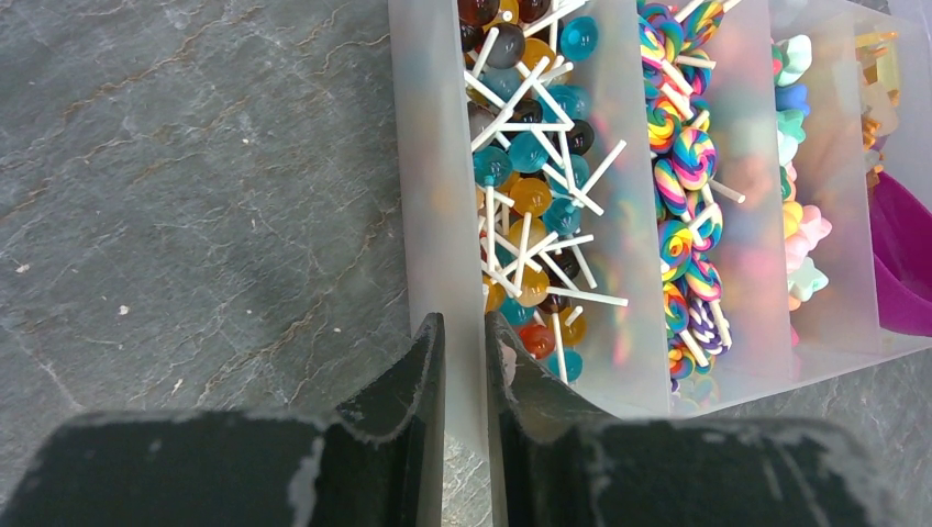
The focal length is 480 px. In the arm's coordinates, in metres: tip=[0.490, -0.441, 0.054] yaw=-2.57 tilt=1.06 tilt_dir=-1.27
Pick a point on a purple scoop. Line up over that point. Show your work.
Purple scoop: at (901, 219)
Spot straight below the gripper: (426, 323)
Error right in the picture ≈ 0.269 m
Error up in the picture ≈ 0.056 m
Picture right, in the arm's axes = (cos(yaw), sin(yaw)) = (cos(-2.57), sin(-2.57)) = (-0.841, -0.541)
Picture up, in the arm's axes = (-sin(yaw), cos(yaw)) = (0.541, -0.841)
Move = error right × picture right + error up × picture up = 0.269 × (-0.841, -0.541) + 0.056 × (0.541, -0.841) = (-0.196, -0.193) m
Target = tip + move = (0.490, -0.441) + (-0.196, -0.193) = (0.294, -0.634) m
Length of the move = √((-0.196)² + (-0.193)²) = 0.275 m
Lined up before moving (within 0.02 m)? 0.275 ≥ 0.02, so no
